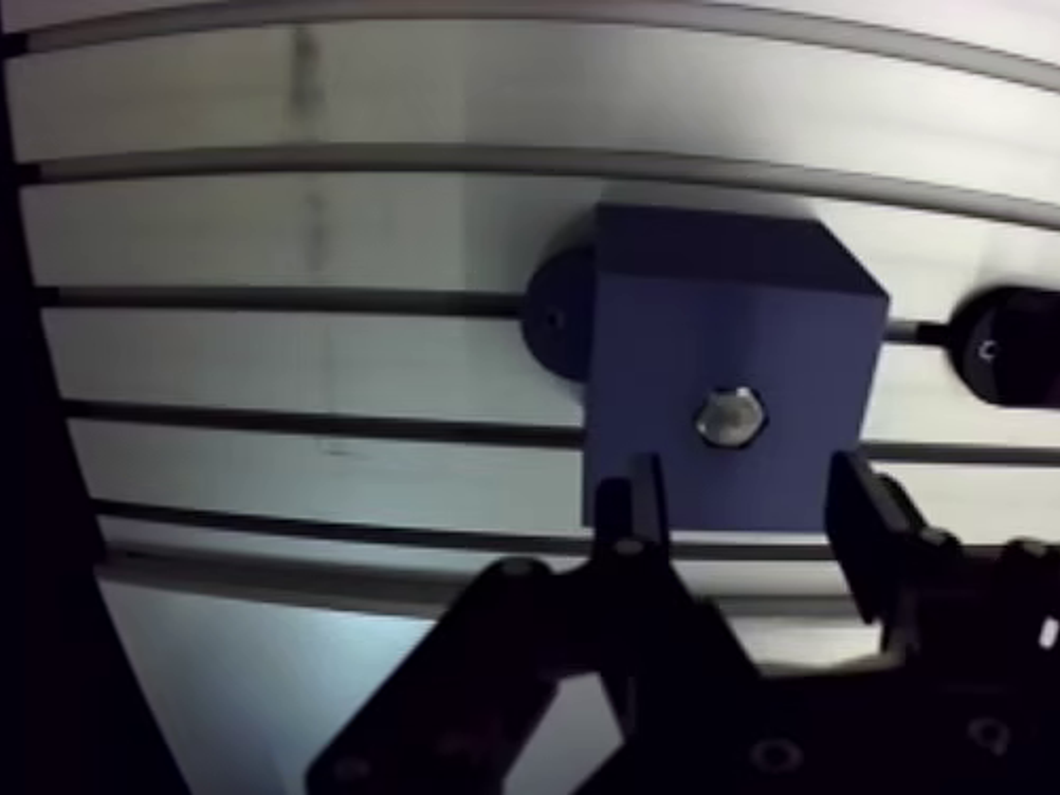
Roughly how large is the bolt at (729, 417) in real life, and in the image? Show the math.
Actual size ≈ 1.9 cm
Edges: (697, 417), (766, 417)
Size in the image = 766 - 697 = 69 px
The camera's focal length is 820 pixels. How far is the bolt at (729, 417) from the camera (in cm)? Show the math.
Distance = focal length × actual size / size in the image = 820 × 1.9 / 69 = 22.6 cm
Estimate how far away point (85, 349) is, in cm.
27.3
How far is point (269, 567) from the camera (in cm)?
32.5
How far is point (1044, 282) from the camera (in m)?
0.266
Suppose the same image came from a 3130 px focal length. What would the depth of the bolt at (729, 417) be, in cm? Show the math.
Distance = focal length × actual size / size in the image = 3130 × 1.9 / 69 = 86.2 cm
